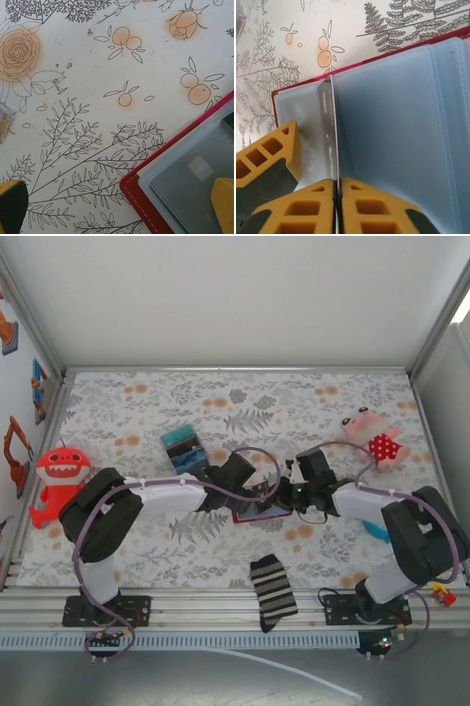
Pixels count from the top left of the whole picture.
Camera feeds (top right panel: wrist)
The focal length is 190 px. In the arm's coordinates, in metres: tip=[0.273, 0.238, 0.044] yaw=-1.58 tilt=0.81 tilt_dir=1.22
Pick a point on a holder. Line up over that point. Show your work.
Holder: at (400, 107)
Where the gripper would land: (368, 170)
Error right in the image ≈ 0.018 m
Error up in the image ≈ 0.038 m
Image right, in the arm's axes = (cos(yaw), sin(yaw)) = (cos(-1.58), sin(-1.58)) = (-0.009, -1.000)
Image up, in the arm's axes = (-sin(yaw), cos(yaw)) = (1.000, -0.009)
Move = error right × image right + error up × image up = 0.018 × (-0.009, -1.000) + 0.038 × (1.000, -0.009) = (0.038, -0.018) m
Target = tip + move = (0.273, 0.238) + (0.038, -0.018) = (0.311, 0.220) m
Distance to move = √(0.038² + (-0.018)²) = 0.042 m
Already lined up (within 0.02 m)? 0.042 ≥ 0.02, so no
